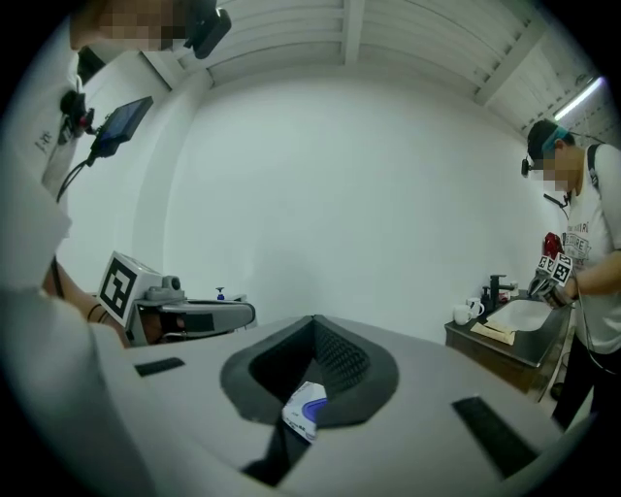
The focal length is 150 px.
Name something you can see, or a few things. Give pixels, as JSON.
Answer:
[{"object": "pack", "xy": [306, 408]}]

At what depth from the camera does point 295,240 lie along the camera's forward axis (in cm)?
60.6

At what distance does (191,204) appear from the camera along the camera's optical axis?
2.188ft

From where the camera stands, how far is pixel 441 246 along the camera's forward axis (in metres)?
0.57

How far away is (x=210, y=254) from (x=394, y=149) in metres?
1.09

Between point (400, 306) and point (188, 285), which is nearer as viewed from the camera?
point (400, 306)

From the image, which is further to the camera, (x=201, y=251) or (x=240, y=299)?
(x=201, y=251)

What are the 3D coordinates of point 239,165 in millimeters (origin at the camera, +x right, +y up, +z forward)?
(-379, 423, 675)

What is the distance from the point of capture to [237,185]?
2.160ft

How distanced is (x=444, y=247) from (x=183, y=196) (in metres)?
1.43

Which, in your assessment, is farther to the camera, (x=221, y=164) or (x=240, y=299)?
(x=221, y=164)

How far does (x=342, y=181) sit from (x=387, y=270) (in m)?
0.44

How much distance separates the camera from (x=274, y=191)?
640 millimetres

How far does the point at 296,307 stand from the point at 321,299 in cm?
10.8

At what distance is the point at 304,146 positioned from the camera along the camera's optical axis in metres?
0.67

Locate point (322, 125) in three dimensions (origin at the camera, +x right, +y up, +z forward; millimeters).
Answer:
(66, 666, 681)

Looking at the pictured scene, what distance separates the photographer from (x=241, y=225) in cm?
62.9

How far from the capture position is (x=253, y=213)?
633 millimetres
